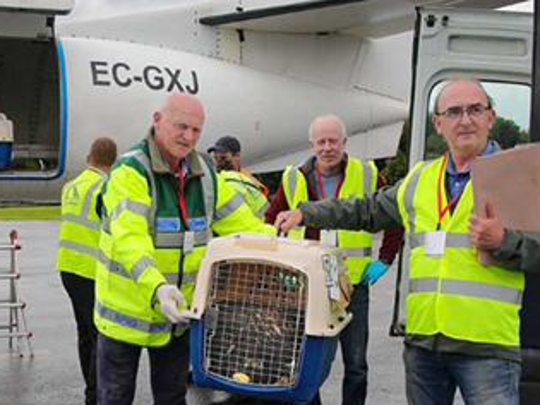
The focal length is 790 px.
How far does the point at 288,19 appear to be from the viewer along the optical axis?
33.0ft

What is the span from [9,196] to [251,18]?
3749mm

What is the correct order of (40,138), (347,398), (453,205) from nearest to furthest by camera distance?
(453,205) → (347,398) → (40,138)

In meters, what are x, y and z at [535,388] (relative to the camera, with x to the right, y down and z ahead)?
(1.24, 0.88, 3.81)

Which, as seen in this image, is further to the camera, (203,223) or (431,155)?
(431,155)

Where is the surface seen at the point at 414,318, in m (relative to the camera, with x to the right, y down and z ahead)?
(0.59, 0.48, 3.30)

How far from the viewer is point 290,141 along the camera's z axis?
1070 centimetres

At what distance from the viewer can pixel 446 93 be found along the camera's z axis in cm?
333

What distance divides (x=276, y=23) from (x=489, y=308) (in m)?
7.62

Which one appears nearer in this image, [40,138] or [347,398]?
[347,398]

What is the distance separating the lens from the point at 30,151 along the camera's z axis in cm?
1021

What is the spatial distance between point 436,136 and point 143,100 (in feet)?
16.0

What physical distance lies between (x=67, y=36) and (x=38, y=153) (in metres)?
1.57

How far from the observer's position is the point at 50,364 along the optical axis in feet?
22.5

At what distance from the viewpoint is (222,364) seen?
11.3 feet

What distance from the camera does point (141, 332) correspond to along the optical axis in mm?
3477

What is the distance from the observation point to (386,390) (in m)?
6.33

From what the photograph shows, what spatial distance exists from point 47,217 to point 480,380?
43.7 metres

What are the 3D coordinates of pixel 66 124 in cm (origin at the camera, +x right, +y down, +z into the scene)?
(-234, -90, 892)

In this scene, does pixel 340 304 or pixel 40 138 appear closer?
pixel 340 304

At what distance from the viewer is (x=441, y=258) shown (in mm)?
3191

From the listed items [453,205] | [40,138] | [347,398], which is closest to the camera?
[453,205]

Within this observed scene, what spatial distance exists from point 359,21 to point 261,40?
1.26 m
